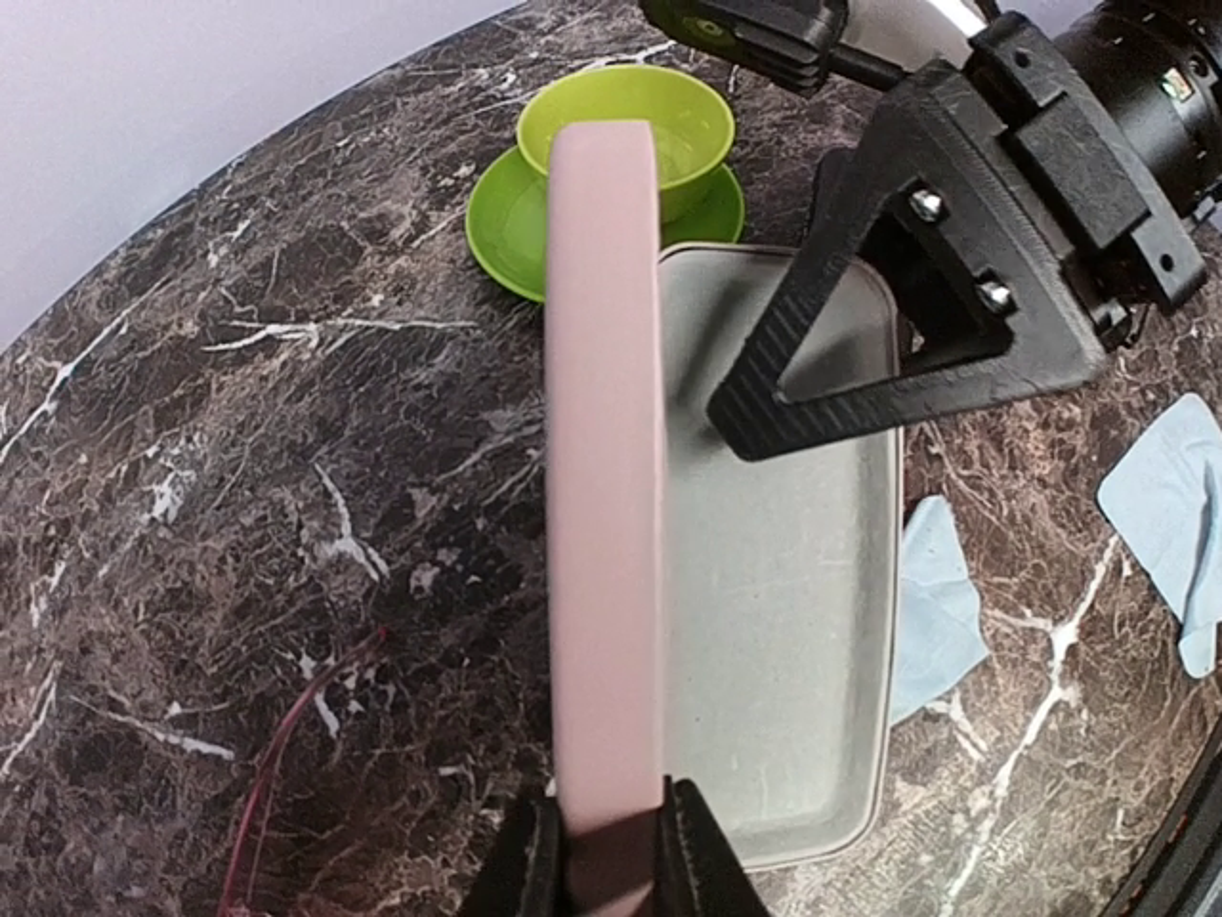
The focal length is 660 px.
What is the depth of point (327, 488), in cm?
29.5
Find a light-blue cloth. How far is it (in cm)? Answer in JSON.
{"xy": [940, 648], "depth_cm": 23.9}
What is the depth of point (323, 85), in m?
0.45
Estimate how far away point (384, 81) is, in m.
0.44
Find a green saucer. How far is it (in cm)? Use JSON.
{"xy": [506, 211], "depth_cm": 34.5}
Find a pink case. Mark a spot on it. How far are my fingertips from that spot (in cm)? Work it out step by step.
Where the fingertips would meet: at (610, 808), depth ≈ 9.2 cm
Pink case: at (604, 323), depth ≈ 8.0 cm
Forward = object depth - fingertip depth = 8.0 - 9.2 = -1.2 cm
Right of the fingertips ≈ -0.1 cm
Down from the fingertips ≈ -7.1 cm
Total distance = √(forward² + right² + down²) = √((-1.2)² + (-0.1)² + (-7.1)²) = 7.2 cm
